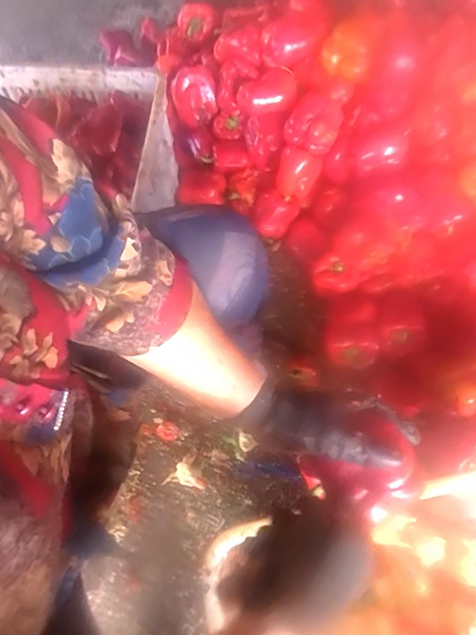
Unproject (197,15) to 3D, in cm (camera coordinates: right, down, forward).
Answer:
(-9.8, -72.2, 101.7)

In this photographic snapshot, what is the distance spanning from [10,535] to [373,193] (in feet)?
2.347

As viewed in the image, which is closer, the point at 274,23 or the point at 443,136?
the point at 443,136

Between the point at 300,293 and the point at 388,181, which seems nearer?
the point at 388,181

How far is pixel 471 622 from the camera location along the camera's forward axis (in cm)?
48.2

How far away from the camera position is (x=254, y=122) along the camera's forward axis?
0.842m

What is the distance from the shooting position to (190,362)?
1.190 ft

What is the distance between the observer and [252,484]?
2.333 ft

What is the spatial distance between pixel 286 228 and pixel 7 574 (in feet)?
2.490

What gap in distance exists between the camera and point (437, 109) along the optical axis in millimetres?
710

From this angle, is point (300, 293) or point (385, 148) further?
point (300, 293)

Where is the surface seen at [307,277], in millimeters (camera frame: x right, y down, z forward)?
(138, -80, 841)

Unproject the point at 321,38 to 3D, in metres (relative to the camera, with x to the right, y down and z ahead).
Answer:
(0.150, -0.502, 0.766)

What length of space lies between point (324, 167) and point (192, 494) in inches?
25.67

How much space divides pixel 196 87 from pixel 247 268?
26.75 inches

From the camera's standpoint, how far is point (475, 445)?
598 millimetres

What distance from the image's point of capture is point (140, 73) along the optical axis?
0.698m

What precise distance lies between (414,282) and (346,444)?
1.574ft

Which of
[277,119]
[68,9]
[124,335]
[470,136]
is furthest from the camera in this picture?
[68,9]

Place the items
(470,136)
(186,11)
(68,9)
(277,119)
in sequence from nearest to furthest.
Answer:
(470,136)
(277,119)
(186,11)
(68,9)

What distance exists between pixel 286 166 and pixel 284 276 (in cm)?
21.4

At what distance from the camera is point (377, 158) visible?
760 mm

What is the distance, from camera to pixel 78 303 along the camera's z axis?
310 millimetres
